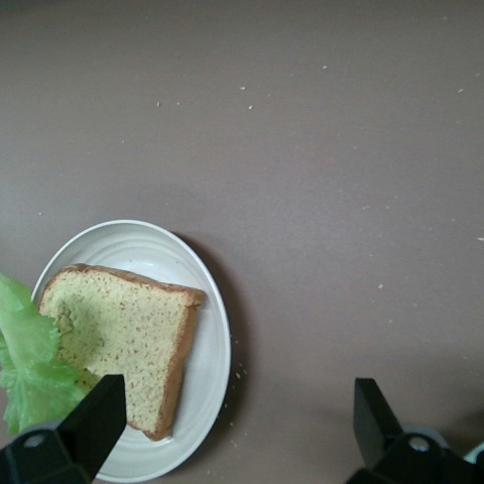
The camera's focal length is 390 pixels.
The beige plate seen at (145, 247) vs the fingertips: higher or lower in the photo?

In the photo, the beige plate seen at (145, 247) appears higher than the fingertips.

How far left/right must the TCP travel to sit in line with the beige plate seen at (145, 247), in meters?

Best guess: 0.088 m left.

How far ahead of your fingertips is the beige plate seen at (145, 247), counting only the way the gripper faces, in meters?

Approx. 0.161 m.

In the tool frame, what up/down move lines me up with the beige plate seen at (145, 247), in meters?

Move 0.039 m up.

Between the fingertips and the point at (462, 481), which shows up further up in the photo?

The fingertips are further up in the photo.

